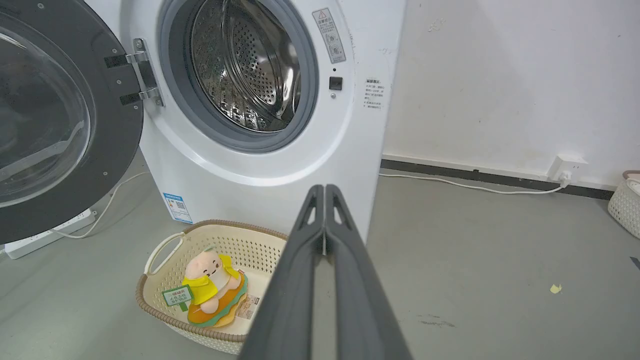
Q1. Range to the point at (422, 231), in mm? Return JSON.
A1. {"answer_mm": 780}

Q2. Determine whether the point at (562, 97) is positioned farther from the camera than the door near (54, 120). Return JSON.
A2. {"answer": true}

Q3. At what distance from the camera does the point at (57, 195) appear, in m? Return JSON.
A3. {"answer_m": 0.448}

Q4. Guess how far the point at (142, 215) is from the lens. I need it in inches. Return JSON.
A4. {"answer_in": 33.2}

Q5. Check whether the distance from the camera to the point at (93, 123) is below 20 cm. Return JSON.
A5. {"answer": false}

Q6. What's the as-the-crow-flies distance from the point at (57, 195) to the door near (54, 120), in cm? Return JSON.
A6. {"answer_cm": 14.9}

